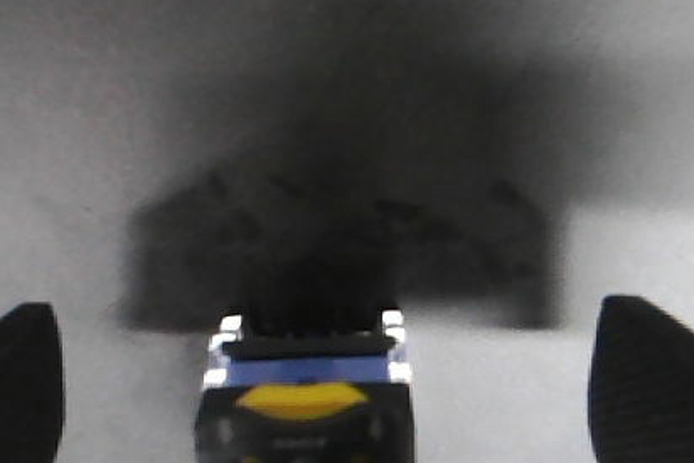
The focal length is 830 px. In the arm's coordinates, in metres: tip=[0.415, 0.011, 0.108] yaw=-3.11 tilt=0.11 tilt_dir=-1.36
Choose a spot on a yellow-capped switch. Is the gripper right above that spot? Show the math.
Yellow-capped switch: at (285, 403)
Going straight down, the gripper lands at: (332, 355)
Error right in the image ≈ -0.006 m
Error up in the image ≈ -0.003 m
Image right, in the arm's axes = (cos(yaw), sin(yaw)) = (cos(-3.11), sin(-3.11)) = (-1.000, -0.032)
Image up, in the arm's axes = (-sin(yaw), cos(yaw)) = (0.032, -1.000)
Move = error right × image right + error up × image up = -0.006 × (-1.000, -0.032) + (-0.003) × (0.032, -1.000) = (0.006, 0.003) m
New position = tip + move = (0.415, 0.011) + (0.006, 0.003) = (0.421, 0.014) m
Distance to move = √(0.006² + 0.003²) = 0.007 m
Lined up (within 0.02 m)? 0.007 < 0.02, so yes
